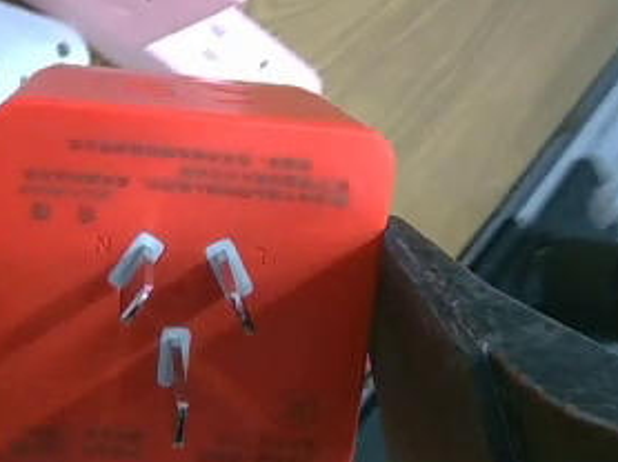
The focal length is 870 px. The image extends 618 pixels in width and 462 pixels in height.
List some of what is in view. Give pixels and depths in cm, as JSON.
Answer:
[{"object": "red cube plug", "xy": [163, 234], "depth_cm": 12.3}]

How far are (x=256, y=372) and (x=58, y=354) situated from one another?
1.14 inches

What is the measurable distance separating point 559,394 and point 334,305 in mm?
57

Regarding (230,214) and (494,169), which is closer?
(230,214)

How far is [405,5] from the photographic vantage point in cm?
48.4

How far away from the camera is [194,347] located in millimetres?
128

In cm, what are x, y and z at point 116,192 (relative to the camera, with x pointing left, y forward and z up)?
(2.7, 12.0, 0.5)

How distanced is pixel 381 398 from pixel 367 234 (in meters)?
0.025

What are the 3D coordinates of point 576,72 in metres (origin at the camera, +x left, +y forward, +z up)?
(-0.183, 0.612, 0.110)

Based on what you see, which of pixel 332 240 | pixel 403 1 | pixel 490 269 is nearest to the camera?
pixel 332 240

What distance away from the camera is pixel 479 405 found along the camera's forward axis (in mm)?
88

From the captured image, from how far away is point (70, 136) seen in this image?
11.6 centimetres

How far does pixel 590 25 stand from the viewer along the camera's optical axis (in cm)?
62.4

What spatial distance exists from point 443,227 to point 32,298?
0.407 m

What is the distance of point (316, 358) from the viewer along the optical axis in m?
0.133

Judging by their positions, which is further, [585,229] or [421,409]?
[585,229]

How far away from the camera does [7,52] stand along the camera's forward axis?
30.4cm

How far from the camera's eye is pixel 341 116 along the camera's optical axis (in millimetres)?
136
